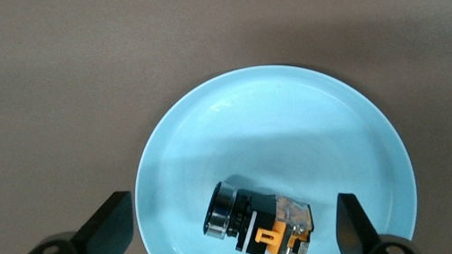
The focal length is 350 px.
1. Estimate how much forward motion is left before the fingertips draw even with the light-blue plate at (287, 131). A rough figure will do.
3 inches.
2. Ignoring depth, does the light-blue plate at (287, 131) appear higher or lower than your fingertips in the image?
Higher.
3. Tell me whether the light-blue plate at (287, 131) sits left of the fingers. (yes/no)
No.
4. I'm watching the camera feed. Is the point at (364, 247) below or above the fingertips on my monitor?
Below.
